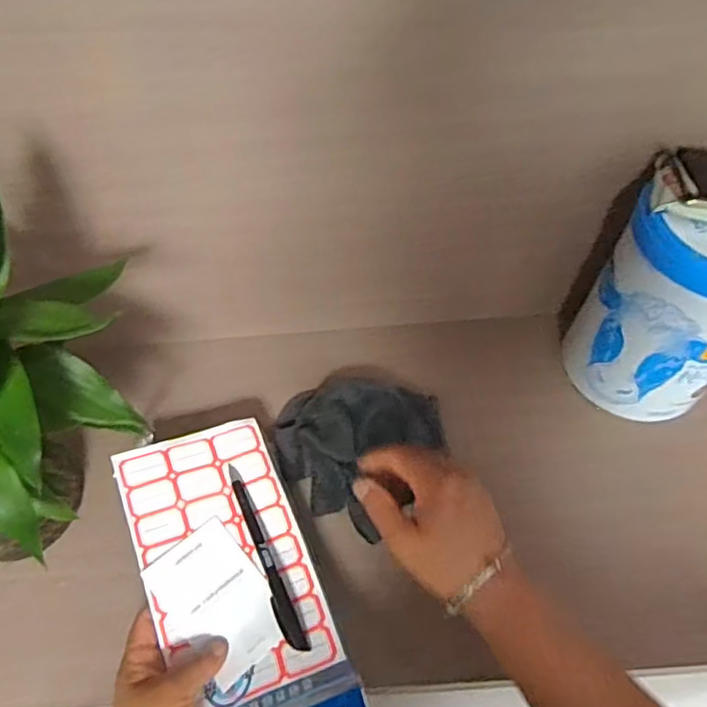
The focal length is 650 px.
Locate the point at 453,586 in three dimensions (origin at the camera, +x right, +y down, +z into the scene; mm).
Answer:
(62, 152, 425)

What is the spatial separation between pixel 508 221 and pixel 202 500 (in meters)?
0.340

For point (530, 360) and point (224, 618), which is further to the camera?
point (530, 360)

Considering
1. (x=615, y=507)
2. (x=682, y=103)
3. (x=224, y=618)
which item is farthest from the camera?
(x=615, y=507)

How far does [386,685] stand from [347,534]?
0.119 meters

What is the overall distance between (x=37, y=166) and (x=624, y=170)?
17.63 inches

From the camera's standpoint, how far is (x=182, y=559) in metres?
0.464

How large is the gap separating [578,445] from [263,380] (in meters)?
0.296

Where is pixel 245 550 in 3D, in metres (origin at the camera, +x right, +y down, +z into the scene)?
(-0.084, 0.150, 0.479)

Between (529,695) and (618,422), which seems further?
(618,422)

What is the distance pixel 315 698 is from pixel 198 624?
0.100m

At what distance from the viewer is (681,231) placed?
0.480 meters

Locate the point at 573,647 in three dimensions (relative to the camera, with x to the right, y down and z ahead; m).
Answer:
(0.131, 0.180, 0.409)

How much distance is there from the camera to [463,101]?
48.6cm

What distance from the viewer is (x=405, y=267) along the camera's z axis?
607 millimetres

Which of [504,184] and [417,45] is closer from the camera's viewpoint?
[417,45]

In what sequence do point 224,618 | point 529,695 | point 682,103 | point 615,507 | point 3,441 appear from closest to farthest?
point 3,441 < point 529,695 < point 224,618 < point 682,103 < point 615,507

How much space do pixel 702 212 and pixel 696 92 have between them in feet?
0.343

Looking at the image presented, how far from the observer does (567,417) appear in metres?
0.619

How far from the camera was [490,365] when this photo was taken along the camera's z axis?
0.640m

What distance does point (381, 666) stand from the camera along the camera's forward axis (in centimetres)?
50.9

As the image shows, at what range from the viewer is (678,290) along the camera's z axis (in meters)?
0.494

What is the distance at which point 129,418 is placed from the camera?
1.311 feet
